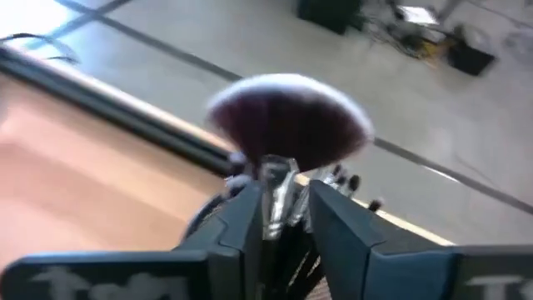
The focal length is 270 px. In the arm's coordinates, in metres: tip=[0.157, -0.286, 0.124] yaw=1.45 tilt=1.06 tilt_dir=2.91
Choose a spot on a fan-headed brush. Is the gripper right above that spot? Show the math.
Fan-headed brush: at (286, 125)
Going straight down, the gripper lands at: (284, 206)
Error right in the image ≈ 0.000 m
Error up in the image ≈ 0.035 m
Image right, in the arm's axes = (cos(yaw), sin(yaw)) = (cos(1.45), sin(1.45)) = (0.121, 0.993)
Image up, in the arm's axes = (-sin(yaw), cos(yaw)) = (-0.993, 0.121)
Move = error right * image right + error up * image up = 0.000 * (0.121, 0.993) + 0.035 * (-0.993, 0.121) = (-0.035, 0.004) m
Target = tip + move = (0.157, -0.286) + (-0.035, 0.004) = (0.122, -0.282) m
Length of the move = sqrt((-0.035)^2 + 0.004^2) = 0.035 m
Lined up (within 0.02 m)? 0.035 >= 0.02, so no
